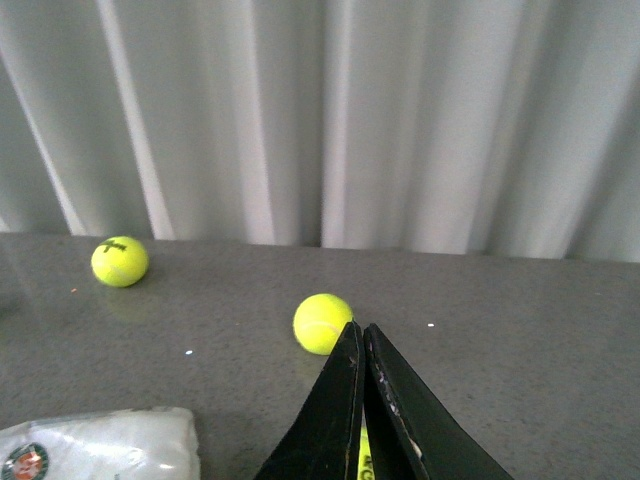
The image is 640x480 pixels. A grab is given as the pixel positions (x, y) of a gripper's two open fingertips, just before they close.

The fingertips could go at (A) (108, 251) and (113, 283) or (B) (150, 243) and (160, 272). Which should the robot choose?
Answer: A

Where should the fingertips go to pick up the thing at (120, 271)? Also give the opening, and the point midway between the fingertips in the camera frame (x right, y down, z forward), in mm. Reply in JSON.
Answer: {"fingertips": [[93, 276], [149, 249]], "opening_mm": 83, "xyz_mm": [-270, 24, 542]}

